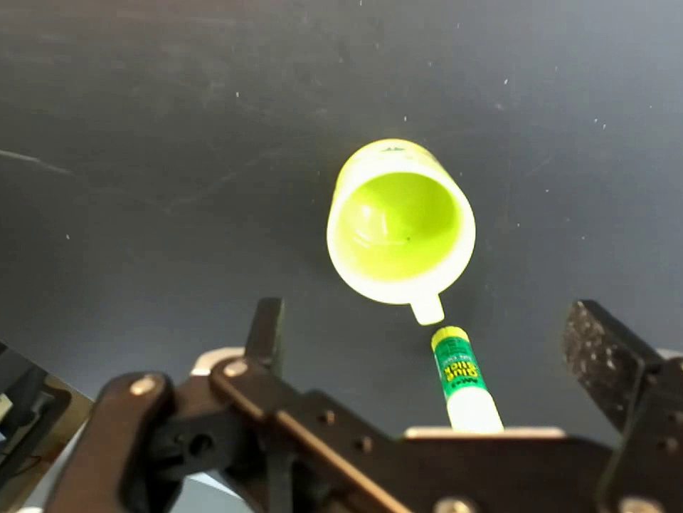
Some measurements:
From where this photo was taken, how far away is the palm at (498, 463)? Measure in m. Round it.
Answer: 0.09 metres from the camera.
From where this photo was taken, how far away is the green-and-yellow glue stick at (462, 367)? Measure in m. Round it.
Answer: 0.37 metres from the camera.
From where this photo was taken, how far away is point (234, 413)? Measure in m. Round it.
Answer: 0.11 metres from the camera.
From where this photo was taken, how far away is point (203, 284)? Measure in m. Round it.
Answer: 0.42 metres from the camera.
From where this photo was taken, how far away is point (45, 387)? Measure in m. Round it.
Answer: 0.90 metres from the camera.
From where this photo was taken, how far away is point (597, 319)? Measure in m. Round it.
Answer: 0.15 metres from the camera.
